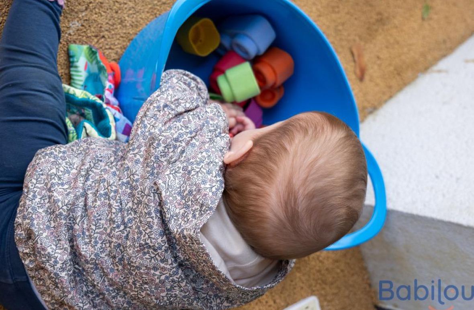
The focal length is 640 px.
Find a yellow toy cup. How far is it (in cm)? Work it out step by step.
Position in the image: (199, 36)
Endpoints: (178, 31), (220, 42)
Apparent size = sqrt((220 - 178)**2 + (42 - 31)**2) = 43 px
Real size ~ 5.3 cm
Depth = focal length * real size / apparent size = 640 * 5.3 / 43 = 78.9 cm
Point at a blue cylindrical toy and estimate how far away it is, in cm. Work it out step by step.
Position in the image: (246, 35)
Endpoints: (220, 32), (275, 36)
Apparent size = sqrt((275 - 220)**2 + (36 - 32)**2) = 55 px
Real size ~ 6.7 cm
Depth = focal length * real size / apparent size = 640 * 6.7 / 55 = 78.0 cm
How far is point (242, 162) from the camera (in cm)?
57.4
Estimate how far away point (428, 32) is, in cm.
97.2
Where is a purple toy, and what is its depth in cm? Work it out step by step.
Position in the image: (254, 113)
Endpoints: (250, 100), (259, 127)
Apparent size = sqrt((259 - 250)**2 + (127 - 100)**2) = 28 px
Real size ~ 3.8 cm
Depth = focal length * real size / apparent size = 640 * 3.8 / 28 = 86.9 cm
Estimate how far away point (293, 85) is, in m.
0.820
